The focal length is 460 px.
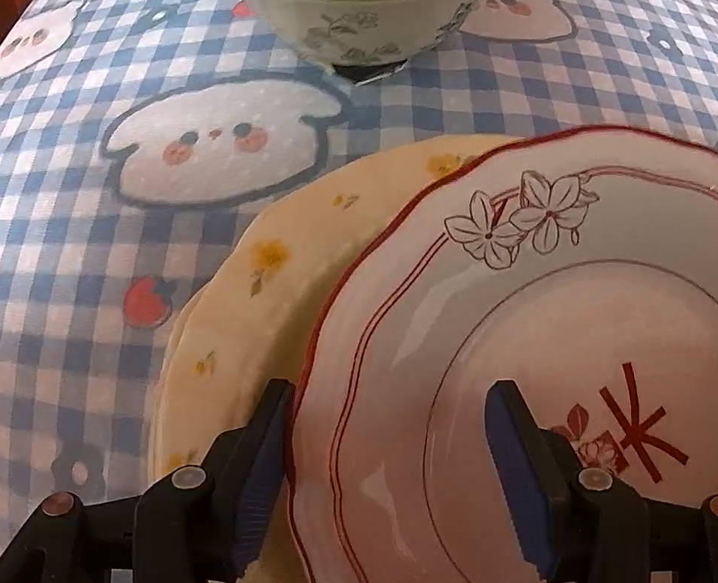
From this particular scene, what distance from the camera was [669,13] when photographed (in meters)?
0.245

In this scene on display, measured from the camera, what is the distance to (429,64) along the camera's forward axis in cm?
21.4

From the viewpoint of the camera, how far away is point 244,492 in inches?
3.12

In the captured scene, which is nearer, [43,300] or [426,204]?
[426,204]

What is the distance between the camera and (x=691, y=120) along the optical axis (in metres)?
0.206

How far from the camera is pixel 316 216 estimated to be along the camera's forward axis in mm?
136

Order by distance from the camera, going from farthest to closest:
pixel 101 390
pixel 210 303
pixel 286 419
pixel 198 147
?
pixel 198 147 → pixel 101 390 → pixel 210 303 → pixel 286 419

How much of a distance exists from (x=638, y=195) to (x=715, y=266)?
1.39 inches

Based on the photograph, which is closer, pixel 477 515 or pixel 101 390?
pixel 477 515

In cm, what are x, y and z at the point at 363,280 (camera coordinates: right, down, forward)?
(0.1, -0.3, 11.6)

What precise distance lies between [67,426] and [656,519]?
19.7cm

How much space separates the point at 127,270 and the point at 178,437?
0.306 feet

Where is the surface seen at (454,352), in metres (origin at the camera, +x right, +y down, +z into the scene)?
(0.026, 0.017, 0.125)

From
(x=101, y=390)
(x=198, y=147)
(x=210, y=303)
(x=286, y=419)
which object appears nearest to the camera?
(x=286, y=419)

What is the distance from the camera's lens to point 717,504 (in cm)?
5.9

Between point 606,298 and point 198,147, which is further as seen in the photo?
point 198,147

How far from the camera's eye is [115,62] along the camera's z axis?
8.79 inches

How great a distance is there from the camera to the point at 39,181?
19.6cm

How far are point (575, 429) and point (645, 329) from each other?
1.48 inches

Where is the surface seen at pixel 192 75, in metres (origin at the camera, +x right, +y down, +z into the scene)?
(-0.091, -0.114, 0.216)

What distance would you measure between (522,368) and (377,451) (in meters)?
0.047

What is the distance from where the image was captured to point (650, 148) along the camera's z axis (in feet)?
0.359

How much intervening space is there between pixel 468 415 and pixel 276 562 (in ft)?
0.219
